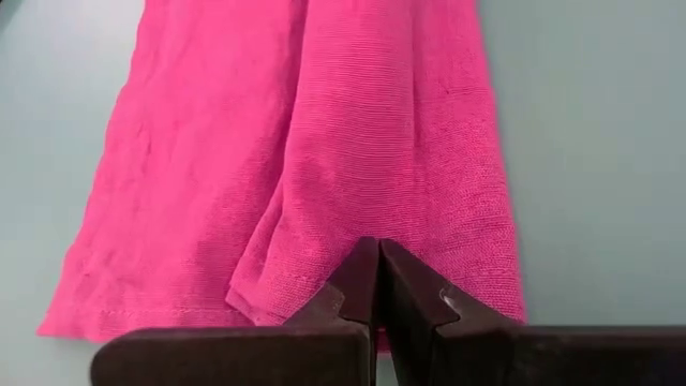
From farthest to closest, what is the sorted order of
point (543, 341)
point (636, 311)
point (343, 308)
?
point (636, 311)
point (343, 308)
point (543, 341)

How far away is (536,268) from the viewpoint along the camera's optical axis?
111 mm

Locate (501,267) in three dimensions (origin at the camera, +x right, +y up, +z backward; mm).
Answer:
(49, -22, -110)

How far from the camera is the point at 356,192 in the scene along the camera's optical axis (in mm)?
121

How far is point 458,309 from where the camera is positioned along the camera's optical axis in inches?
2.50

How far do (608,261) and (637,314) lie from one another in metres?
0.016

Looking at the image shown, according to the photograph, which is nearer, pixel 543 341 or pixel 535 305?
pixel 543 341

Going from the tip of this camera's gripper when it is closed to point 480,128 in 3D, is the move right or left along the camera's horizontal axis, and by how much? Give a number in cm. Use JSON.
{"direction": "right", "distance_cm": 4.0}

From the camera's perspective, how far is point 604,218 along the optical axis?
0.362ft

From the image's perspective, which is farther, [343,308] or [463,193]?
[463,193]

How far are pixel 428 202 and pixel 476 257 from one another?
0.99 inches

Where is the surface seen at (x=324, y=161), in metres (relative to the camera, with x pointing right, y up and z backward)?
(-0.008, 0.012, -0.120)

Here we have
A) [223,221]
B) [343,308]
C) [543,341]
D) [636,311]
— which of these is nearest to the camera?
[543,341]

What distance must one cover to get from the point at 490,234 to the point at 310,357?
0.308ft

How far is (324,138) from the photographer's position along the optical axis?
0.121m

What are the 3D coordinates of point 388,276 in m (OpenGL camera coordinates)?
(0.011, -0.020, -0.088)

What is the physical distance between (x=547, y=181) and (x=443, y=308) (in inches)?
3.13

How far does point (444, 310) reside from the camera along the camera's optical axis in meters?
0.063

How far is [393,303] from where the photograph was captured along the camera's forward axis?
85 millimetres

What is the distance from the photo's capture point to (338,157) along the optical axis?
0.121 metres

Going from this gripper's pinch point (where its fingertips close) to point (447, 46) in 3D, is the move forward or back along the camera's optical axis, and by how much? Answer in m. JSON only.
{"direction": "forward", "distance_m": 0.034}

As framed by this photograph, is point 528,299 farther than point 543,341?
Yes

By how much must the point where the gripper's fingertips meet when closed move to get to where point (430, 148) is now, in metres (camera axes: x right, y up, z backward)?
(0.021, 0.037, -0.021)

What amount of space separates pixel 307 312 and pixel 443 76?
112 millimetres

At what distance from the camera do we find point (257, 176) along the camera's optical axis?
0.476 feet

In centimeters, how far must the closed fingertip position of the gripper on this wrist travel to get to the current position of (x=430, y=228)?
2.4
